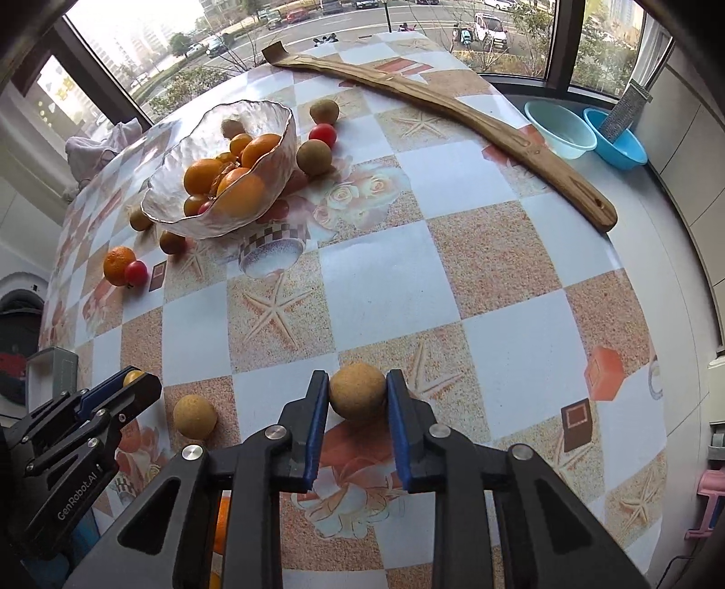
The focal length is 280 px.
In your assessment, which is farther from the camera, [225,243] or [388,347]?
[225,243]

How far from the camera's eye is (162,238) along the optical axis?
0.581ft

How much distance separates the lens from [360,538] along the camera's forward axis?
0.359 ft

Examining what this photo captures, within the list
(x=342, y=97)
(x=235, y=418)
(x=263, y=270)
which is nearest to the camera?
(x=235, y=418)

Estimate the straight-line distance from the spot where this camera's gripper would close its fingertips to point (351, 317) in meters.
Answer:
0.037

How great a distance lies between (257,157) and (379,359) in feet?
0.502

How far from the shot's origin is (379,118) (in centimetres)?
19.5

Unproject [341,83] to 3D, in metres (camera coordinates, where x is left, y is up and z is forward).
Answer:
(0.015, 0.245, 0.228)

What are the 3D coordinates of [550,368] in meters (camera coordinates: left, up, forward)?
(-0.101, -0.030, 0.116)

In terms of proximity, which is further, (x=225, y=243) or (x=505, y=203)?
(x=225, y=243)

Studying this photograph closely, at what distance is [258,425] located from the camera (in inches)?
5.48

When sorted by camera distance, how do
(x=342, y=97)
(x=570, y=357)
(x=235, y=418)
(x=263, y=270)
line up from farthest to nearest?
1. (x=342, y=97)
2. (x=263, y=270)
3. (x=235, y=418)
4. (x=570, y=357)

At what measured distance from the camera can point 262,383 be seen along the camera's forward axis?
146mm

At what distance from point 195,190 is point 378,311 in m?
0.170

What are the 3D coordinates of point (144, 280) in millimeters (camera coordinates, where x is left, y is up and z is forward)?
(185, 26, 193)

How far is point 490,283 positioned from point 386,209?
7.7 centimetres

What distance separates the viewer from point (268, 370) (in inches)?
5.82

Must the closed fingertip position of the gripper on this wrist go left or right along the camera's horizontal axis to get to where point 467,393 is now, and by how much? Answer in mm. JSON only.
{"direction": "right", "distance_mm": 54}

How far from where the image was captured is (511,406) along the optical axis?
0.382ft

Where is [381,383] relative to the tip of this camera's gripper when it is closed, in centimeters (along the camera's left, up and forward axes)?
(-1.0, 0.6, -1.8)

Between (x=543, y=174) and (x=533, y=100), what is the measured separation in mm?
1167

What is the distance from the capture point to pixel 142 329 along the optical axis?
0.179 m

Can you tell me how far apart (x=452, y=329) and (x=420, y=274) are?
0.113 ft

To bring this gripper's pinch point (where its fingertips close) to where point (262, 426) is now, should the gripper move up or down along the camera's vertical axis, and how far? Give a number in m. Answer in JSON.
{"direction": "down", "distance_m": 0.028}

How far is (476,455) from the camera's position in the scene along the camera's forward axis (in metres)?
0.062

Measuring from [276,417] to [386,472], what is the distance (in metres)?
0.064

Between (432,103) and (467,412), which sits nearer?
(467,412)
